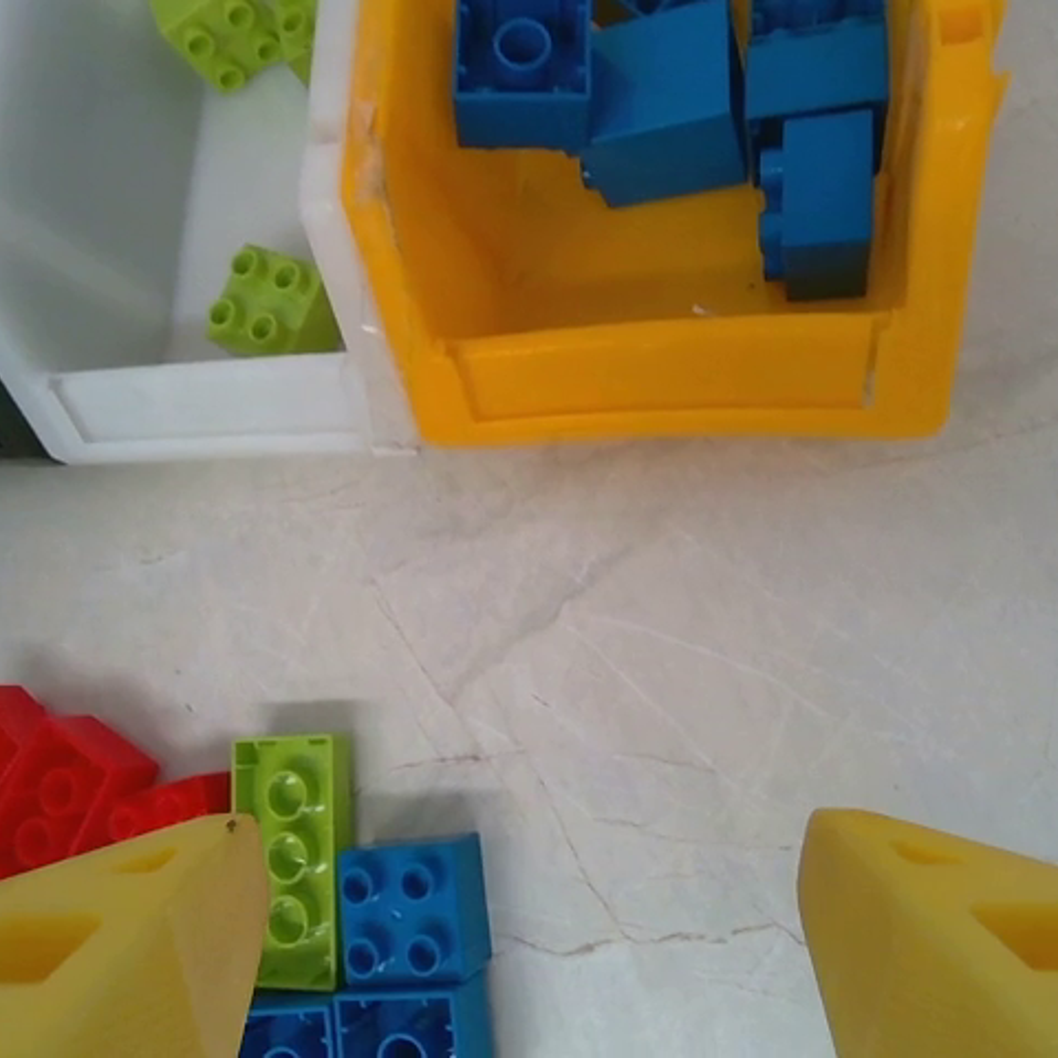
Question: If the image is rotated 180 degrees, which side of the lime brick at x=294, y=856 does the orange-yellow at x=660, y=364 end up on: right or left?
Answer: left

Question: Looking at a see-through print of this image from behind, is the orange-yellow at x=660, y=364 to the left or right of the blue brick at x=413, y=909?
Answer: left

